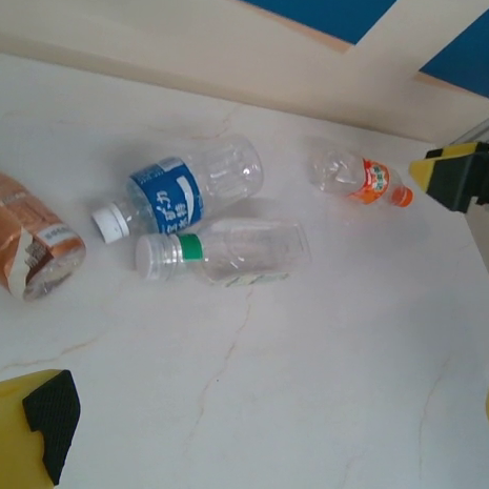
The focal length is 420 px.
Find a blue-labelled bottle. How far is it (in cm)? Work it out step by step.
Position in the image: (185, 188)
Edges: (99, 227), (257, 156)
Size in the image = √((257 - 99)² + (227 - 156)²) = 173 px
Actual size ≈ 15.9 cm
Depth = focal length × actual size / size in the image = 420 × 15.9 / 173 = 38.6 cm
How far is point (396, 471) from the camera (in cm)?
43.1
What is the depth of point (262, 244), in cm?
44.5
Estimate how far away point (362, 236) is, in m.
0.557
